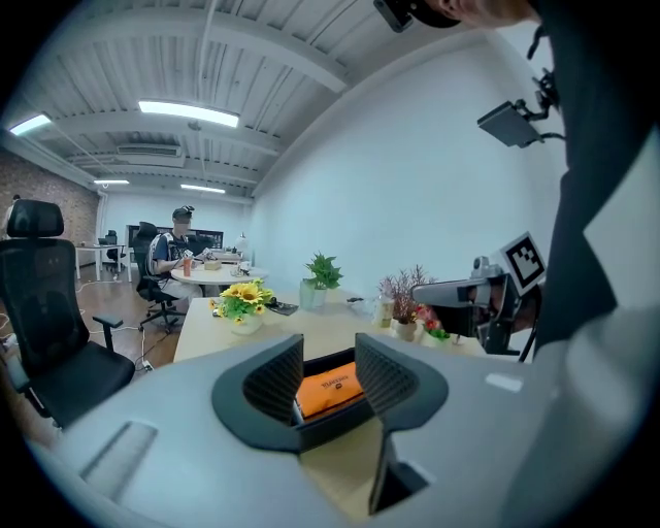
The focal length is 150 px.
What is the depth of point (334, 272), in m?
0.86
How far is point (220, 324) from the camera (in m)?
0.50
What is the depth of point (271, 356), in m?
0.06
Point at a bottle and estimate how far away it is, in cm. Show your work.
Pixel: (384, 312)
Endpoints: (380, 327), (388, 289)
Span in the image = √((388 - 380)² + (327 - 289)²) = 39 px
Real span ≈ 12.4 cm
Distance from the camera = focal length · real span / span in the image = 150 · 12.4 / 39 = 47.7 cm
